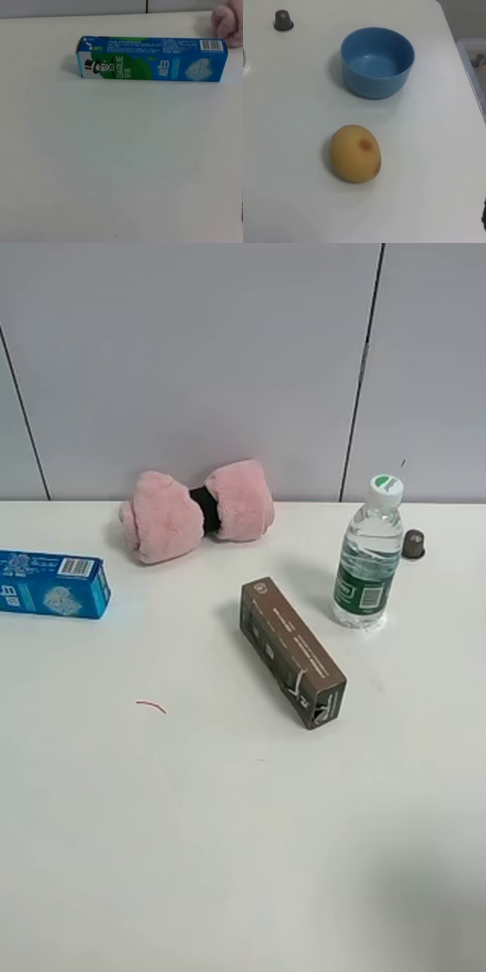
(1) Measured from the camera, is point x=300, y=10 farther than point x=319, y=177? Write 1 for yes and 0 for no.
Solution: 1
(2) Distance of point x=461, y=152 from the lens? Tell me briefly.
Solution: Point x=461, y=152 sits 42.5 cm from the camera.
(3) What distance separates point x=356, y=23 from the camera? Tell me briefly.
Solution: Along the camera's viewing axis, point x=356, y=23 is 58.4 cm out.
